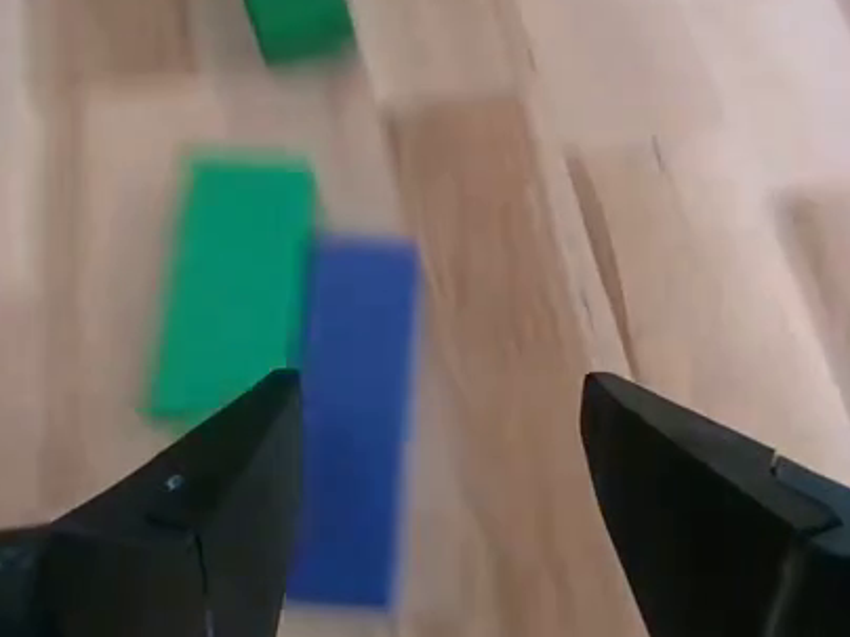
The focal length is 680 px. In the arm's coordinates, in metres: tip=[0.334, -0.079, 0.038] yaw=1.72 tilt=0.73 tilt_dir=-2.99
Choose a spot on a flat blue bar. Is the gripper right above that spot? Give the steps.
Flat blue bar: at (354, 408)
Where the gripper would land: (447, 440)
Error right in the image ≈ -0.021 m
Error up in the image ≈ 0.004 m
Image right, in the arm's axes = (cos(yaw), sin(yaw)) = (cos(1.72), sin(1.72)) = (-0.149, 0.989)
Image up, in the arm's axes = (-sin(yaw), cos(yaw)) = (-0.989, -0.149)
Move = error right × image right + error up × image up = -0.021 × (-0.149, 0.989) + 0.004 × (-0.989, -0.149) = (-0.001, -0.021) m
Target = tip + move = (0.334, -0.079) + (-0.001, -0.021) = (0.333, -0.100) m
Length of the move = √((-0.001)² + (-0.021)²) = 0.021 m
Lined up (within 0.02 m)? 0.021 ≥ 0.02, so no
